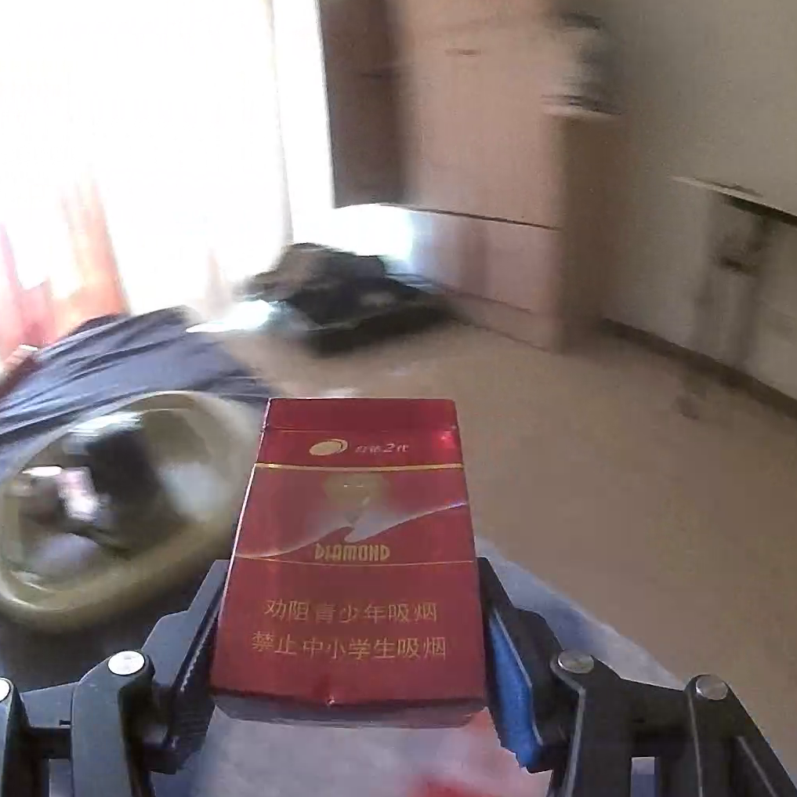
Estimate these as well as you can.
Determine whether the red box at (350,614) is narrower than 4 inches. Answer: Yes
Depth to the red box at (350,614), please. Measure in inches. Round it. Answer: 4
